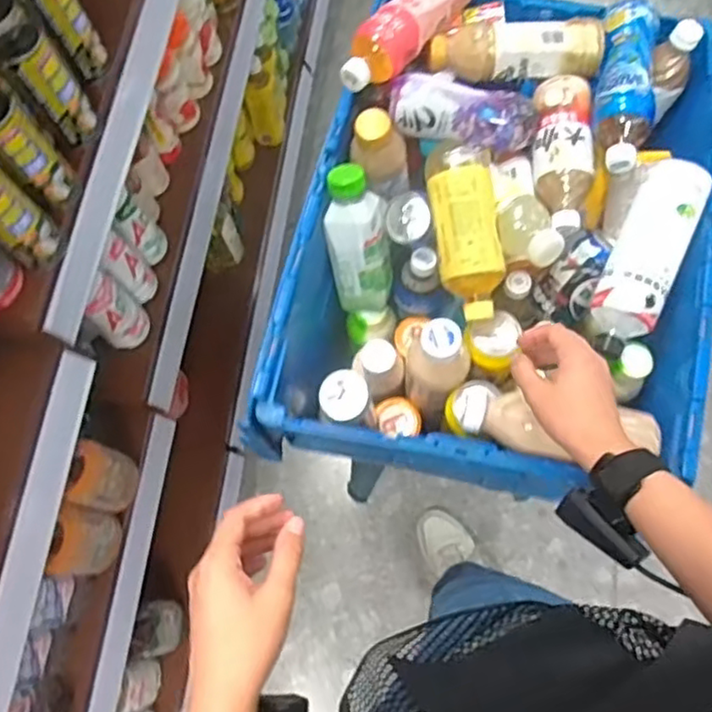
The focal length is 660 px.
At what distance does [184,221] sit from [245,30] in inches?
15.76

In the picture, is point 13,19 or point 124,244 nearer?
point 13,19

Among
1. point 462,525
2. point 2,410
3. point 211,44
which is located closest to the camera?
point 2,410

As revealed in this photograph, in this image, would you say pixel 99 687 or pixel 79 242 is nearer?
pixel 79 242

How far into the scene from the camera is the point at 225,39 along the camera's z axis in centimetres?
114.1

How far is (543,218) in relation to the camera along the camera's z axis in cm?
69.5

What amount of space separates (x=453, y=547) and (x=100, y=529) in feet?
2.09

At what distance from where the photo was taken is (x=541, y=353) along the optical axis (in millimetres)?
587

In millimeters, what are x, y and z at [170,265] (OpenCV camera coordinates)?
(-276, -135, 986)

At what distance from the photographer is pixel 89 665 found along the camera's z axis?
0.85m

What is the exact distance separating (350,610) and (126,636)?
475 millimetres

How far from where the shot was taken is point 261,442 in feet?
2.25

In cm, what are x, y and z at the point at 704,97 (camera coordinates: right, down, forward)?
(41.0, -30.4, 76.8)

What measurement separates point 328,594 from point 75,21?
3.308ft

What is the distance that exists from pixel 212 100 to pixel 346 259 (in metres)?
0.54

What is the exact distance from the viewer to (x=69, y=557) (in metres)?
0.79

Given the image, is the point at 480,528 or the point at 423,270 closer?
the point at 423,270

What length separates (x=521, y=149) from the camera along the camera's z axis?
2.519 feet

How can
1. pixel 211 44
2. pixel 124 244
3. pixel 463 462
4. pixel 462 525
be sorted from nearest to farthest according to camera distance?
pixel 463 462, pixel 124 244, pixel 211 44, pixel 462 525

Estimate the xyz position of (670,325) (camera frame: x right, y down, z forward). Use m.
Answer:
(0.338, -0.033, 0.708)

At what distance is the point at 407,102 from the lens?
2.356ft

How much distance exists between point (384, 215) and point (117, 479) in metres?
0.47

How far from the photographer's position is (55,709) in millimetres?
822
